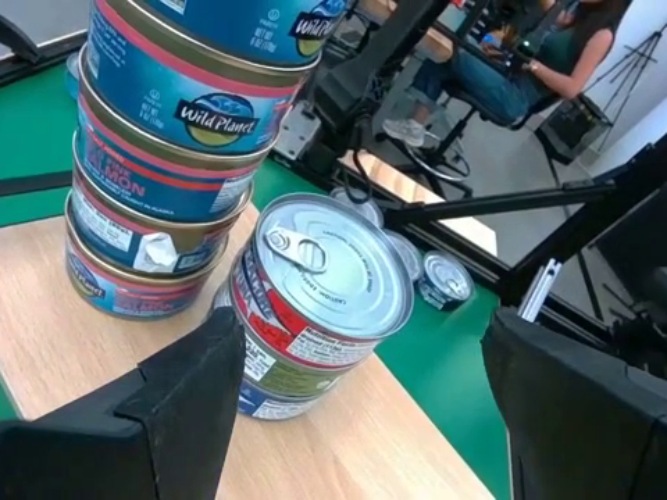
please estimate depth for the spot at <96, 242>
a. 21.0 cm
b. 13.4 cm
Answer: a
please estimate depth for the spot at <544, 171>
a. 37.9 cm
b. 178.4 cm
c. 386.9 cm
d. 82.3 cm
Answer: c
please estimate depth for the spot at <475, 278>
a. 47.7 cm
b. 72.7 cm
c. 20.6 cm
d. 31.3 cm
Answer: b
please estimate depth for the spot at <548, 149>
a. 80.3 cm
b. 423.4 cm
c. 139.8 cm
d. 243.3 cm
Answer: b
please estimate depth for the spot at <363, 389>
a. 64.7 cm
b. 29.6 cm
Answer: b
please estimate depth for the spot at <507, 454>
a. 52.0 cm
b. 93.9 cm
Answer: a
